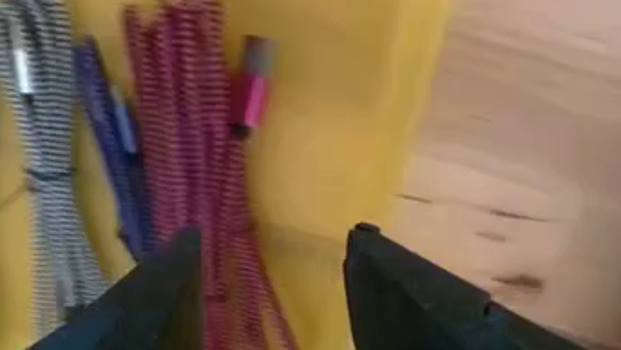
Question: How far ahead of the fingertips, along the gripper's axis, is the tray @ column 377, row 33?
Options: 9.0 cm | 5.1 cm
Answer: 9.0 cm

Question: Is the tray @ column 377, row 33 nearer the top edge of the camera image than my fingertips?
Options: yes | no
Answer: yes

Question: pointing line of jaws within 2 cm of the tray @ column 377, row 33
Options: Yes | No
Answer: No

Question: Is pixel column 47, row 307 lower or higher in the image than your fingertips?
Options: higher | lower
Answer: lower

